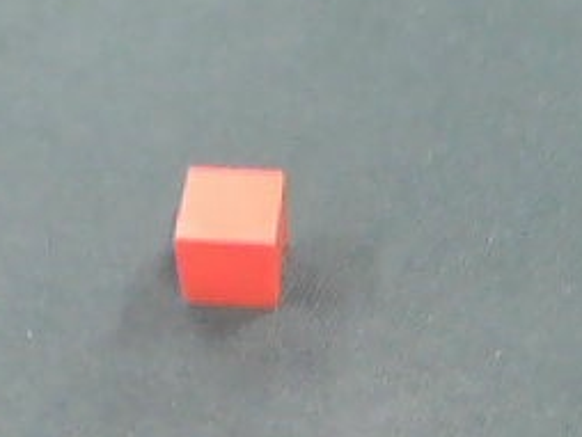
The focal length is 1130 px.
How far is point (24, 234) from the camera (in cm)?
42.8
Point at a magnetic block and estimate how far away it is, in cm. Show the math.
Location: (234, 207)
Edge pixels: (231, 168), (231, 305)
Span in the image = 305 − 168 = 137 px
Actual span ≈ 4.9 cm
Depth = focal length × actual span / span in the image = 1130 × 4.9 / 137 = 40.4 cm
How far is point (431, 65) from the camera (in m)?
0.485
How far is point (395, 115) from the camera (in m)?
0.464
